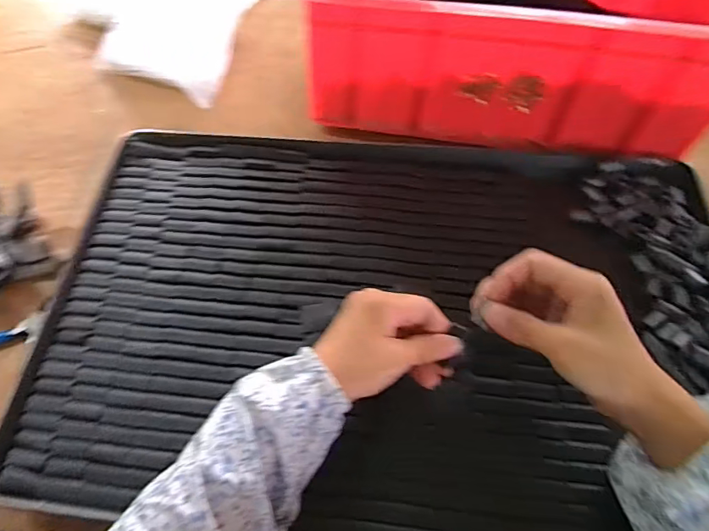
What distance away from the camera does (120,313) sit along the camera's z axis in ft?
1.426

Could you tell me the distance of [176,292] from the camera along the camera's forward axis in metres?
0.449

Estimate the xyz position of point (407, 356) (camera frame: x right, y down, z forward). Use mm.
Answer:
(36, 67, 369)

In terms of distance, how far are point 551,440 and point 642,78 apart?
0.331m

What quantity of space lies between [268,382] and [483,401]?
0.180 metres

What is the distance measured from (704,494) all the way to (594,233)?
25.9 cm

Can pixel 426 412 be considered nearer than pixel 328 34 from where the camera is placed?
Yes

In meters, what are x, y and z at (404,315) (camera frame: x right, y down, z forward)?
(0.035, 0.038, 0.376)

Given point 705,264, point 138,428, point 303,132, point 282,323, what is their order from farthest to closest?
point 303,132
point 705,264
point 282,323
point 138,428

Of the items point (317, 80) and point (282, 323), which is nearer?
point (282, 323)

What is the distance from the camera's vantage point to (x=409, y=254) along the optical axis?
48.9 cm

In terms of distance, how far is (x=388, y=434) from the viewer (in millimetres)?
394

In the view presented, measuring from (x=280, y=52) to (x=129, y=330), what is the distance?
443 millimetres

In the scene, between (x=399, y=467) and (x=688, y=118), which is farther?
(x=688, y=118)

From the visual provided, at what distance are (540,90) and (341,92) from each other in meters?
0.195

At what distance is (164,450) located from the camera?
36.9cm

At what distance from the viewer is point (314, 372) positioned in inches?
13.13

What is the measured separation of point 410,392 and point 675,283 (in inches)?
10.45

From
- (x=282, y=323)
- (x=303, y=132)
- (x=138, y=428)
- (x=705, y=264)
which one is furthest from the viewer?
(x=303, y=132)

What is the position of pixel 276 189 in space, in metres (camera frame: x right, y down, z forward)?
(-0.083, -0.077, 0.523)

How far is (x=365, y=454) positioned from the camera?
0.384 m

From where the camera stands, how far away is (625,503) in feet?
1.203

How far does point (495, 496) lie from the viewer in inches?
15.13
